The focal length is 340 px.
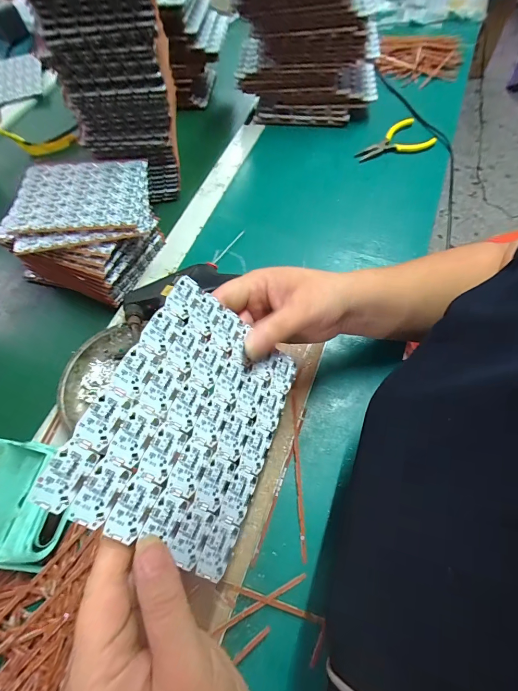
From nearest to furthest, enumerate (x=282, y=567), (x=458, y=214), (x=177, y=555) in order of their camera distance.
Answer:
(x=177, y=555), (x=282, y=567), (x=458, y=214)

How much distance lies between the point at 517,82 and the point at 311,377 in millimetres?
2720

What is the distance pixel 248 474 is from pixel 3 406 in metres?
0.43

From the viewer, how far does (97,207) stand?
394 millimetres

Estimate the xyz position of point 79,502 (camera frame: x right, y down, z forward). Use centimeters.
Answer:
(-8.2, 7.2, 15.6)

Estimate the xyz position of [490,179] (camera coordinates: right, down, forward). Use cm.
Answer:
(113.5, -81.5, 167.9)

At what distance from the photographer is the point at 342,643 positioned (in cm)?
26.8

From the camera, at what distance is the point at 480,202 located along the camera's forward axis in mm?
1596

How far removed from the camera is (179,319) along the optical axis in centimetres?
21.4

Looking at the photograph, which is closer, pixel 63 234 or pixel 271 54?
pixel 63 234

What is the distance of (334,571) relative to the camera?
0.30 m

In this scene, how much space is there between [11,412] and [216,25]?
71.9 cm

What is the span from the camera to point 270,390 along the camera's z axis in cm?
24.1

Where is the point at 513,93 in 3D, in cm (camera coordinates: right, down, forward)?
(146.5, -145.3, 197.1)

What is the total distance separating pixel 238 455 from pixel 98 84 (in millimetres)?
434

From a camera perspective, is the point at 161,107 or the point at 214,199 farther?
the point at 214,199

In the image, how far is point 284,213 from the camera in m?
0.48

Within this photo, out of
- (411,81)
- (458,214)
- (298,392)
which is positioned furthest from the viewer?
(458,214)

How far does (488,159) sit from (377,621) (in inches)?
83.03

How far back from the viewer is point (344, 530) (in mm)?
313

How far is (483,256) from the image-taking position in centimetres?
32.3

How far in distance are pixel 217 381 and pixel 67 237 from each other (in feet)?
0.96

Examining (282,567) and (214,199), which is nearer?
(282,567)
